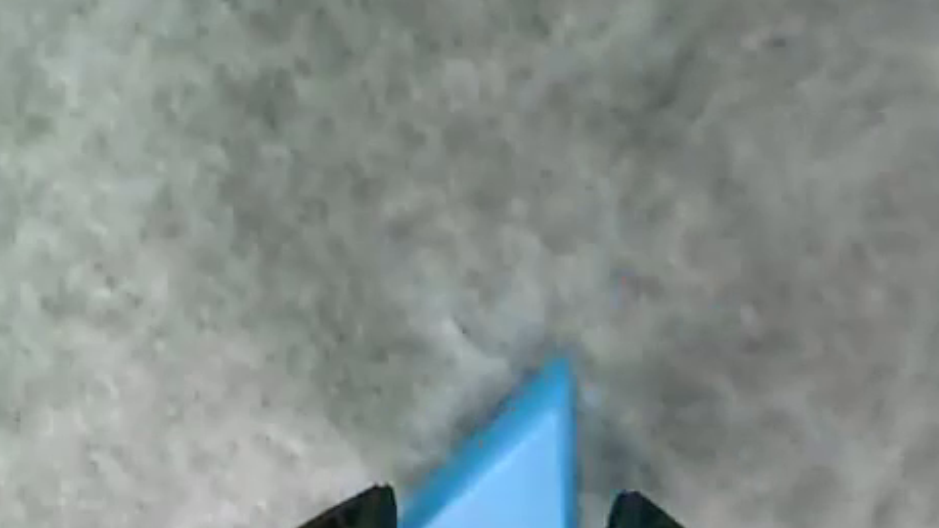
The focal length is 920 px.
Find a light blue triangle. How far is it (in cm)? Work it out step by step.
Location: (508, 520)
Edge pixels: (399, 516), (577, 513)
Size in the image = √((577 - 399)² + (516 - 513)²) = 178 px
True size ≈ 2.5 cm
Depth = focal length × true size / size in the image = 920 × 2.5 / 178 = 12.9 cm
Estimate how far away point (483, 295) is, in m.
0.12
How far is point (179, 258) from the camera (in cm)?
11.6
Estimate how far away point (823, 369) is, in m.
0.12
